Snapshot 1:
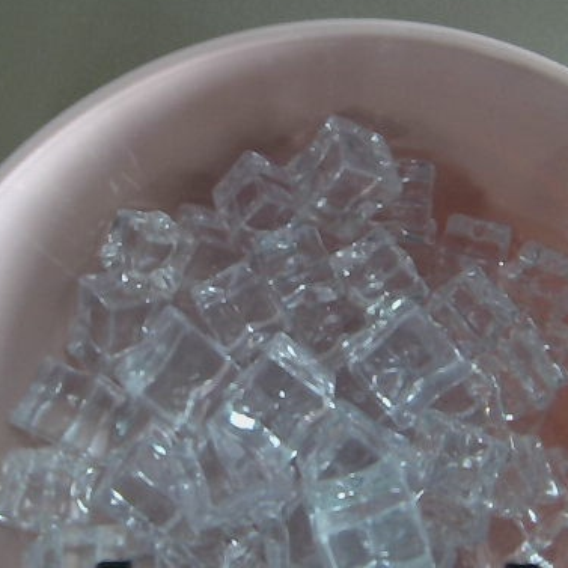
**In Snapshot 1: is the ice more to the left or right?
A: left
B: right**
A

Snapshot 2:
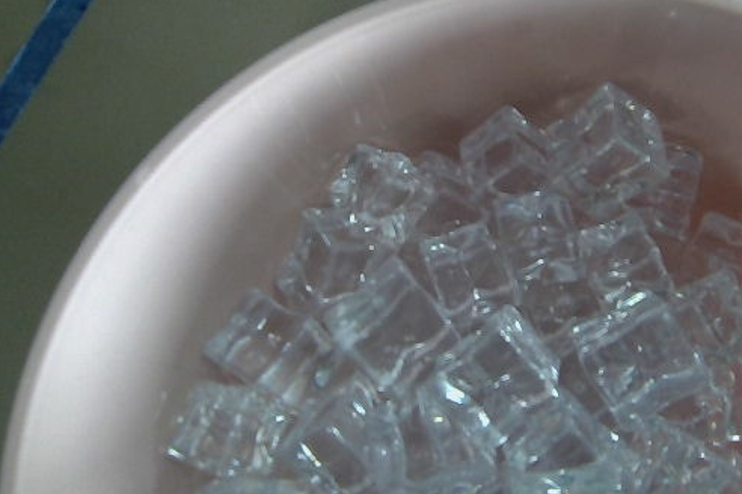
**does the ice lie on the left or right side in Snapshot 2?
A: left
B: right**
B

